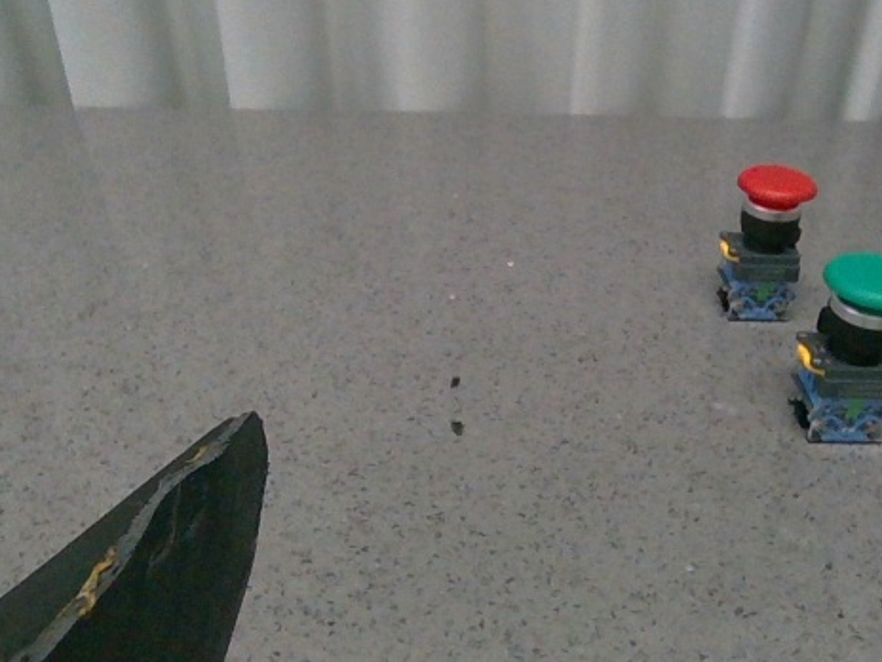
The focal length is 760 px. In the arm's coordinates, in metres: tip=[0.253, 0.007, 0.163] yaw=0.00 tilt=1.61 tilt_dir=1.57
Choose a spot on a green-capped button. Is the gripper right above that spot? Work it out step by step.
Green-capped button: pixel (865, 339)
Where the gripper would land: below the image
Error right in the image ≈ 0.138 m
Error up in the image ≈ 0.167 m
Image right, in the arm's axes = (cos(yaw), sin(yaw)) = (cos(0.00), sin(0.00)) = (1.000, 0.000)
Image up, in the arm's axes = (-sin(yaw), cos(yaw)) = (0.000, 1.000)
Move = error right * image right + error up * image up = 0.138 * (1.000, 0.000) + 0.167 * (0.000, 1.000) = (0.138, 0.167) m
Goal = tip + move = (0.253, 0.007) + (0.138, 0.167) = (0.391, 0.174) m
Distance to move = sqrt(0.138^2 + 0.167^2) = 0.217 m
Lined up (within 0.02 m)? 0.217 >= 0.02, so no
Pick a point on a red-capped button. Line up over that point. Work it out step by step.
Red-capped button: pixel (768, 238)
Where the gripper would land: below the image
Error right in the image ≈ 0.130 m
Error up in the image ≈ 0.260 m
Image right, in the arm's axes = (cos(yaw), sin(yaw)) = (cos(0.00), sin(0.00)) = (1.000, 0.000)
Image up, in the arm's axes = (-sin(yaw), cos(yaw)) = (0.000, 1.000)
Move = error right * image right + error up * image up = 0.130 * (1.000, 0.000) + 0.260 * (0.000, 1.000) = (0.130, 0.260) m
Goal = tip + move = (0.253, 0.007) + (0.130, 0.260) = (0.383, 0.267) m
Distance to move = sqrt(0.130^2 + 0.260^2) = 0.291 m
Lined up already (within 0.02 m)? 0.291 >= 0.02, so no
